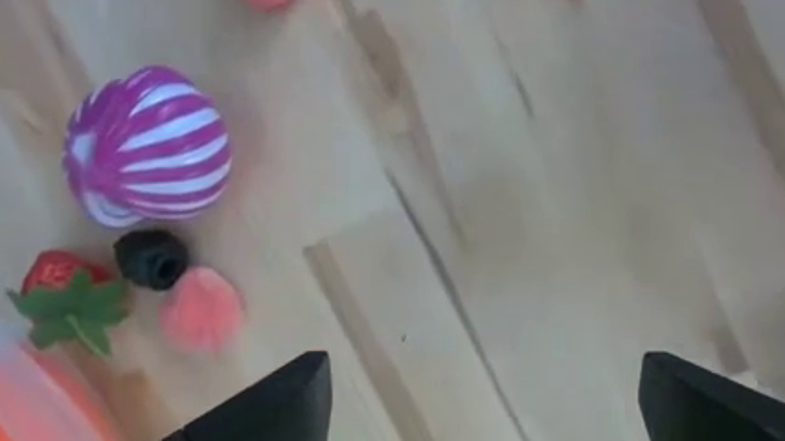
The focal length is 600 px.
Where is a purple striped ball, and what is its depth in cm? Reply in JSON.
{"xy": [147, 151], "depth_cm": 18.4}
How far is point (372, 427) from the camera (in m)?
0.241
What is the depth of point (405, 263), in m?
0.226
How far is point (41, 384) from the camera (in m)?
0.211
